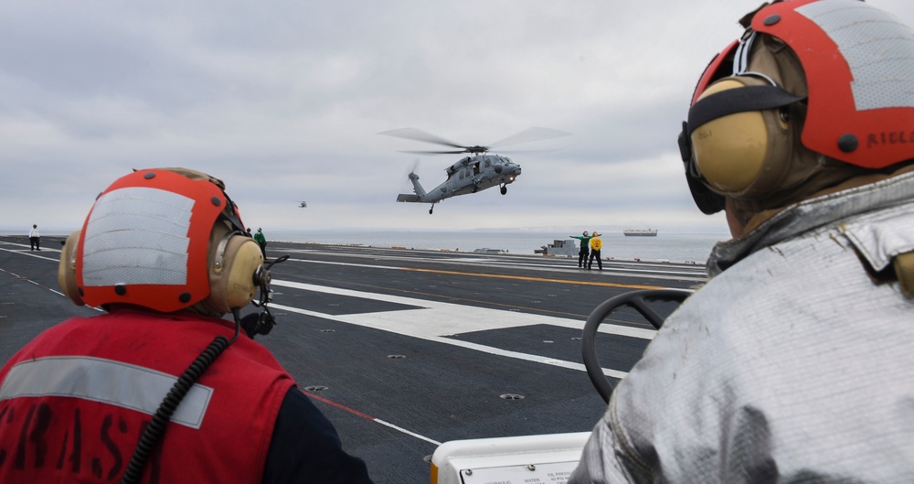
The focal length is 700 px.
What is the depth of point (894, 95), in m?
0.628
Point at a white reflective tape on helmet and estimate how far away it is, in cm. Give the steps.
Pixel: (137, 238)
Edges: (82, 265), (193, 207)
Size in pixels = √((193 - 82)² + (265 - 207)²) = 125 px
Real size ≈ 15.5 cm
Depth = focal length · real size / size in pixels = 700 · 15.5 / 125 = 86.8 cm
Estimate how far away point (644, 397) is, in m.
0.600
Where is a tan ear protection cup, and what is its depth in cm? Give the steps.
Pixel: (741, 146)
Edges: (733, 77), (747, 197)
Size in pixels = √((747 - 733)² + (197 - 77)²) = 121 px
Real size ≈ 11.5 cm
Depth = focal length · real size / size in pixels = 700 · 11.5 / 121 = 66.5 cm
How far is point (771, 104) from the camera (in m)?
0.655
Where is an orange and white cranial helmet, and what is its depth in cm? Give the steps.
Pixel: (163, 245)
Edges: (62, 251), (256, 243)
Size in pixels = √((256 - 62)² + (251 - 243)²) = 194 px
Real size ≈ 24.3 cm
Depth = focal length · real size / size in pixels = 700 · 24.3 / 194 = 87.7 cm
